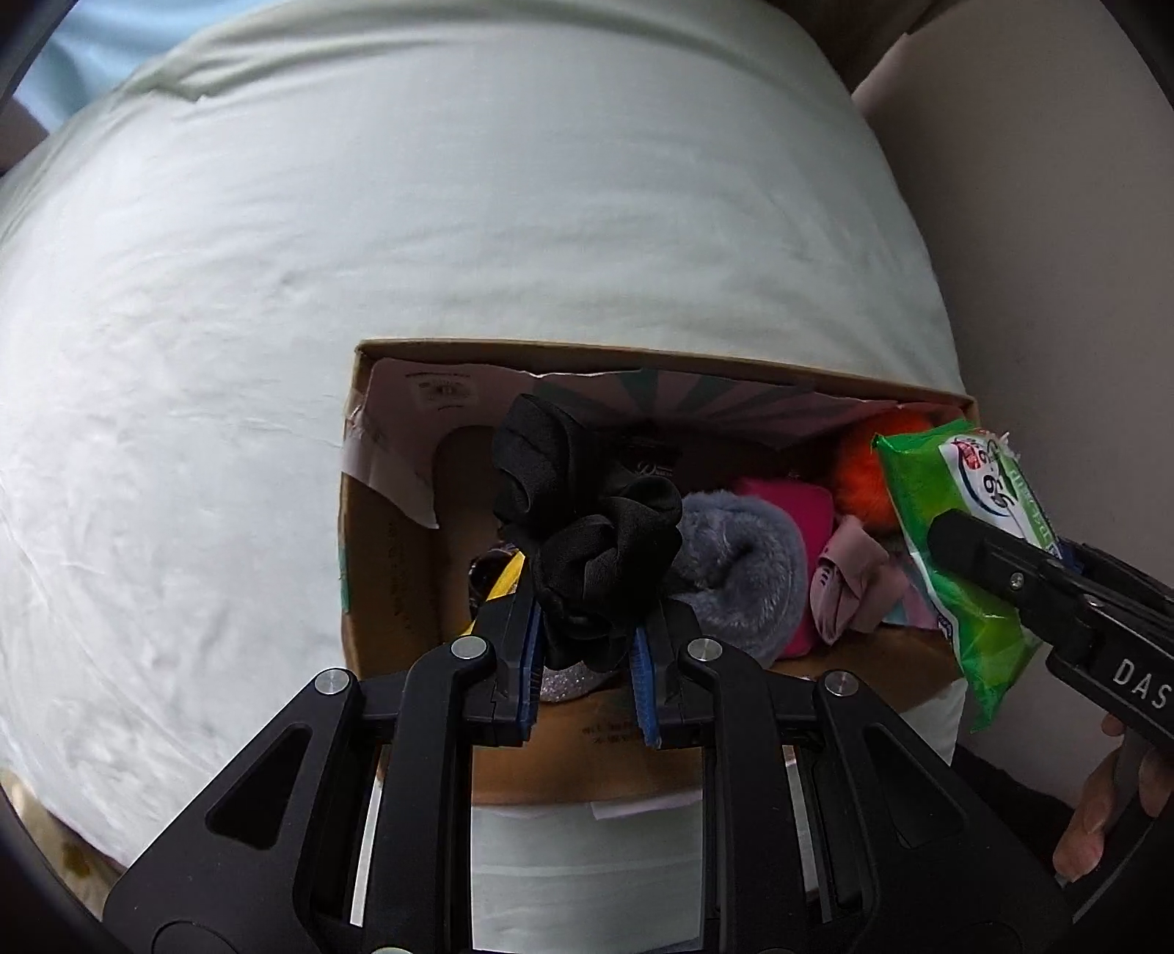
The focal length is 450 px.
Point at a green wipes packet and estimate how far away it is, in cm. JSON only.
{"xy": [955, 465], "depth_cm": 10.1}
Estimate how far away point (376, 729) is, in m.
0.064
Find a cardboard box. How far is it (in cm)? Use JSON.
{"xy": [405, 574], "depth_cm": 17.6}
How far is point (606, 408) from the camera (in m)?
0.198
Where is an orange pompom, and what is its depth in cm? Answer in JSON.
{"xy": [858, 478], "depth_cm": 20.8}
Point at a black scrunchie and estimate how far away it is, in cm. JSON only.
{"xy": [596, 534], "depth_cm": 9.0}
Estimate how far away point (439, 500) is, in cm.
22.2
